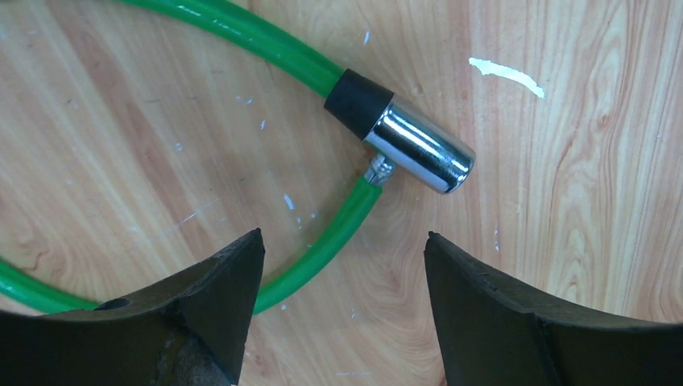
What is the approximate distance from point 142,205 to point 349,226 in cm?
10.2

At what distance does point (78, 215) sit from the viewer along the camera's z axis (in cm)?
17.4

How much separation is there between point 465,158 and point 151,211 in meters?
0.148

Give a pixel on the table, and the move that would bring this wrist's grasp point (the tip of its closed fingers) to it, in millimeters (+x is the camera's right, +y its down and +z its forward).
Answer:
(564,242), offset (107, 5, 20)

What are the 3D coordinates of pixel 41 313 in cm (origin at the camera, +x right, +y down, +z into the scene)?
(-18.5, 7.1, 20.8)

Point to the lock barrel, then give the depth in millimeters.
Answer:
(419, 149), 126 millimeters

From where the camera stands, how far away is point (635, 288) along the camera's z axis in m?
0.181

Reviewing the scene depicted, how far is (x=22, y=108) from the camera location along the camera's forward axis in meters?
0.148

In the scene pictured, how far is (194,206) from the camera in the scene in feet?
0.552

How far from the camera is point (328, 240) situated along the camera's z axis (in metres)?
0.162

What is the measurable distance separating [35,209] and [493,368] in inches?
8.48

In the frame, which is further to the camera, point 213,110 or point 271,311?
point 271,311

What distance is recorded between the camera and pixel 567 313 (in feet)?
0.224

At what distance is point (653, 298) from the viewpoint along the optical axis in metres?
0.184

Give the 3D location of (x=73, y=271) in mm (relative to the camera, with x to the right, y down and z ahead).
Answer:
(-154, 42, 193)

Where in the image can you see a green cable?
(242,32)

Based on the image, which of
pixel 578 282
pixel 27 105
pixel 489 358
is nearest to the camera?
pixel 489 358

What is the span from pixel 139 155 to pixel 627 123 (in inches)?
8.20

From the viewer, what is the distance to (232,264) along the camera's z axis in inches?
4.07

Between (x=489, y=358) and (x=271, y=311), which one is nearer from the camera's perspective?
(x=489, y=358)
